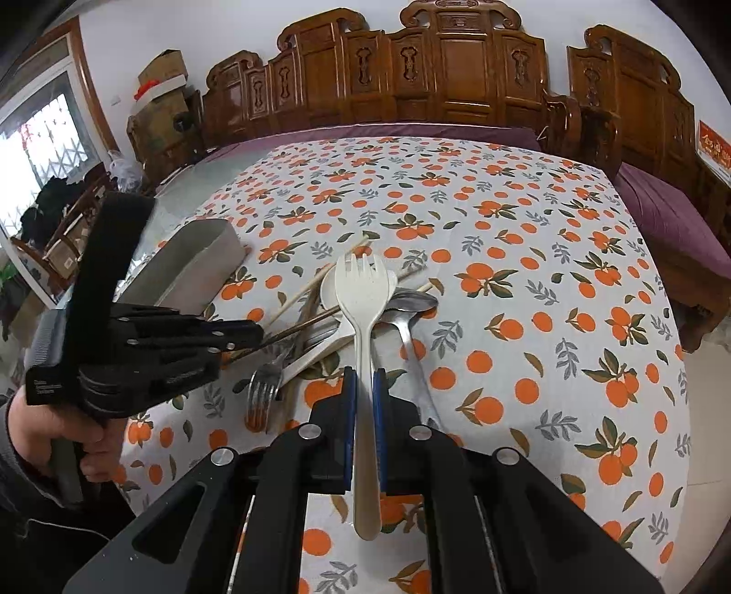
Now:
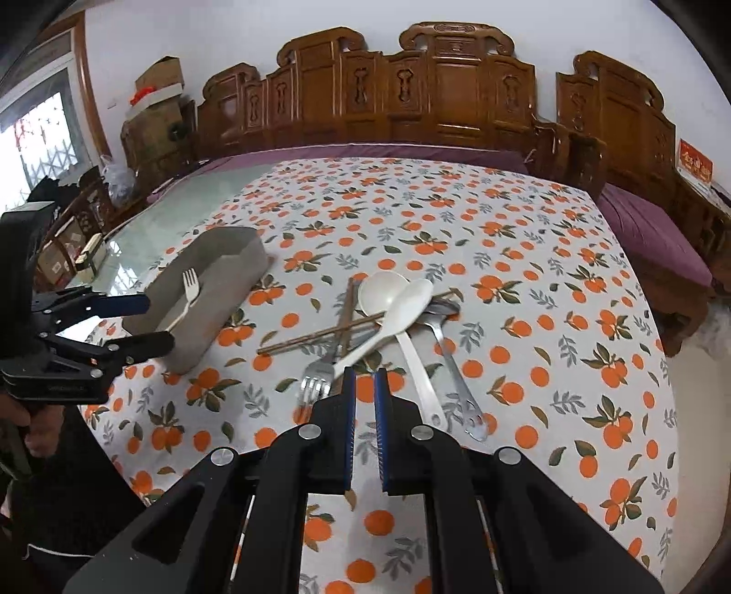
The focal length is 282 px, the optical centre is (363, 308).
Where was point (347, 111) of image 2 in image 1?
[351, 92]
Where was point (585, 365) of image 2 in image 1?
[586, 377]
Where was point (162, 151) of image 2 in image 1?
[169, 143]
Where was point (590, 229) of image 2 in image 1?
[605, 210]
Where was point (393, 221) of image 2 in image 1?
[378, 204]
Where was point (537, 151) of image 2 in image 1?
[549, 127]
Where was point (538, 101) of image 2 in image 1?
[549, 76]
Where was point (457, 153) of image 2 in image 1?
[465, 131]
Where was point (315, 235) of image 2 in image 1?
[295, 222]
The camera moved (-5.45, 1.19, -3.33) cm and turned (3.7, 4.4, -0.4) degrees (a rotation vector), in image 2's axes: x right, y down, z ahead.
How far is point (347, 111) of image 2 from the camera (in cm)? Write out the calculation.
Match in image 1: (351, 92)
Lens distortion: too large to triangulate
Depth by eye ≈ 115.4 cm
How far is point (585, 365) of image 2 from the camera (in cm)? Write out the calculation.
Match in image 1: (586, 377)
Lens distortion: too large to triangulate
Depth by eye ≈ 21.5 cm
